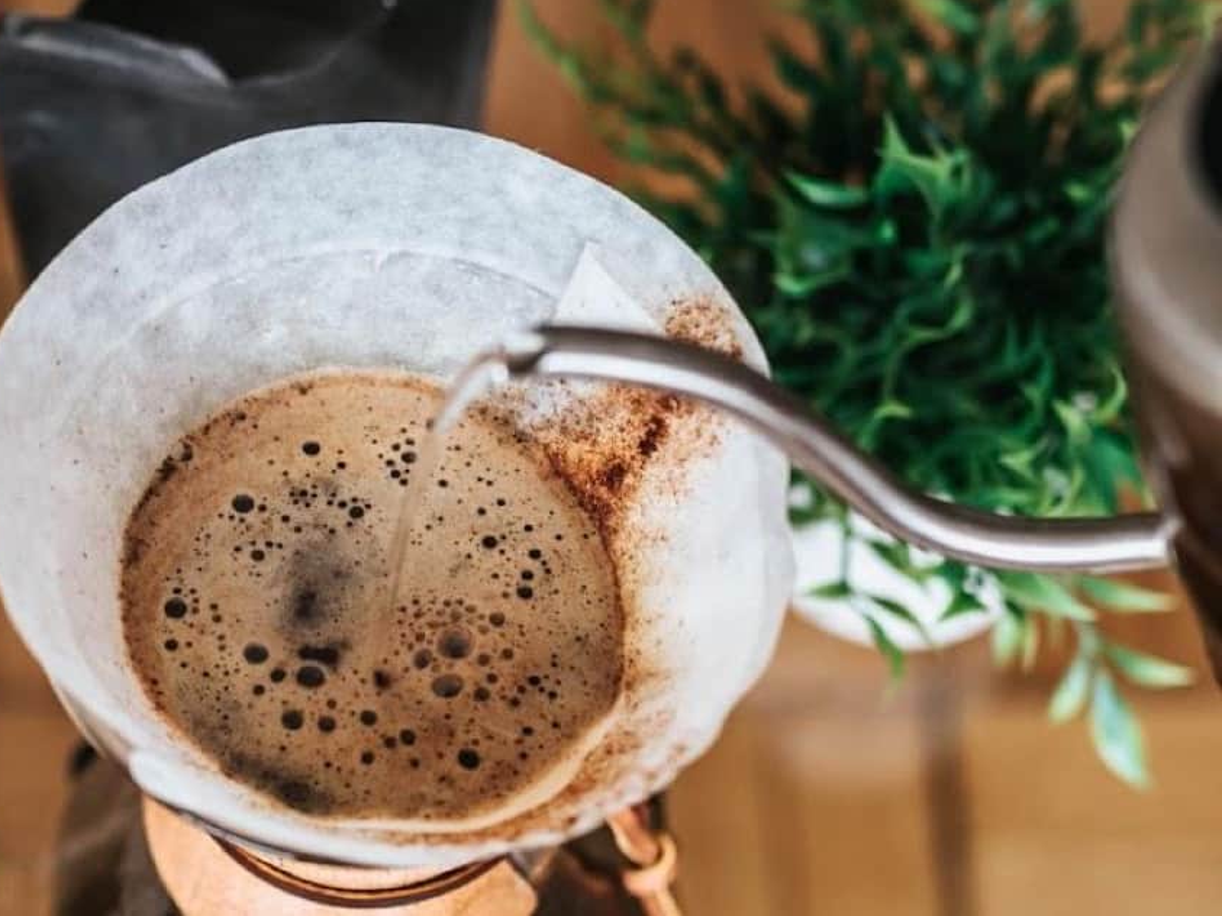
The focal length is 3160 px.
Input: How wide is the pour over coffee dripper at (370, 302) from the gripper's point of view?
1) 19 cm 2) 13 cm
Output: 2) 13 cm
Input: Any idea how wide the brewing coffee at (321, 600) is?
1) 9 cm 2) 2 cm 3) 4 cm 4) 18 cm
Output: 1) 9 cm
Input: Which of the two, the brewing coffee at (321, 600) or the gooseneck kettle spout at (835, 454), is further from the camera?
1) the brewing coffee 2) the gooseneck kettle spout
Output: 1) the brewing coffee
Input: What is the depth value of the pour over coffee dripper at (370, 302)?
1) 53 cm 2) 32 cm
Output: 1) 53 cm
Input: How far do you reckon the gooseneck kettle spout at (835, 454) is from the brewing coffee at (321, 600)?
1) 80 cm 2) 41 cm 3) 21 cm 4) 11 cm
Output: 4) 11 cm
